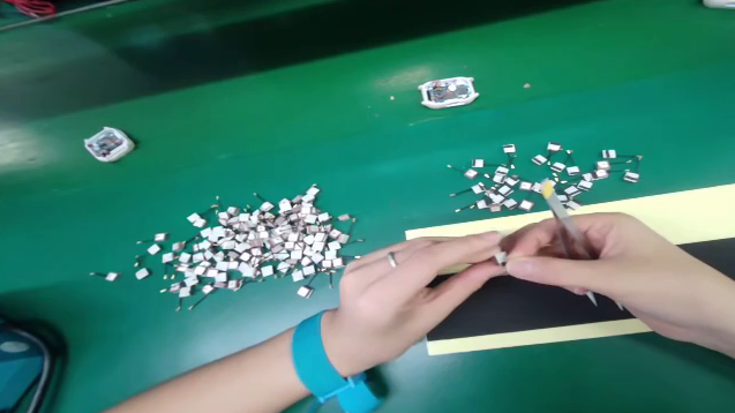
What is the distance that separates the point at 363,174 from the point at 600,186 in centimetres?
18.9

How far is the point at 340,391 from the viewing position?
0.722 ft

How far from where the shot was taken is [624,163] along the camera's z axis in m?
0.25

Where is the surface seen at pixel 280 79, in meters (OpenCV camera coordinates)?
(-0.094, -0.187, 0.394)

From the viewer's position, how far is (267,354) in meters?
0.24

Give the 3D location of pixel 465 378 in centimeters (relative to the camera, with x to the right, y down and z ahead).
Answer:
(6.6, 14.6, 24.2)

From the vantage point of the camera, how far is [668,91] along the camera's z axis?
0.26m

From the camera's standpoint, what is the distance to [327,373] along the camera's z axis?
21.8 centimetres

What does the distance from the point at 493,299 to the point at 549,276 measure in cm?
8.3

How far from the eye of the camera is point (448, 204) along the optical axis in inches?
10.88

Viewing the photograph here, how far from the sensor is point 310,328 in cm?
23.3

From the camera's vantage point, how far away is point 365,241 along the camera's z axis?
0.29m

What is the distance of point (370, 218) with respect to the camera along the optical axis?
29.2 cm

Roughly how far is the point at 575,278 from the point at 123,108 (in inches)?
20.14

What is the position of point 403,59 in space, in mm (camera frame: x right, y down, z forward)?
(39, -205, 354)
